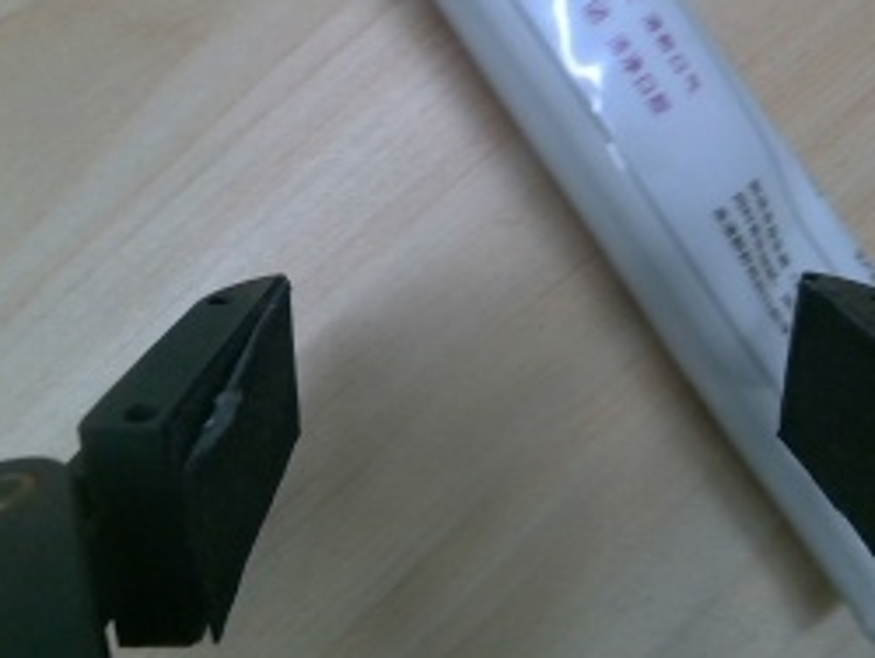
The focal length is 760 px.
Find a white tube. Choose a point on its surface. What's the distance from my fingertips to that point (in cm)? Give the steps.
Where the fingertips would meet: at (534, 327), depth: about 11.4 cm
White tube: at (663, 148), depth: about 11.4 cm
Ahead = object depth - fingertip depth = 11.4 - 11.4 = 0.0 cm
Right of the fingertips: about 1.9 cm
Down from the fingertips: about -2.7 cm
Total distance = sqrt(ahead^2 + right^2 + down^2) = sqrt(0.0^2 + 1.9^2 + (-2.7)^2) = 3.3 cm
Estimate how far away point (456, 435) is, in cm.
13.1
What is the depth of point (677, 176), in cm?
11.4
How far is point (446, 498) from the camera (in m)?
0.13
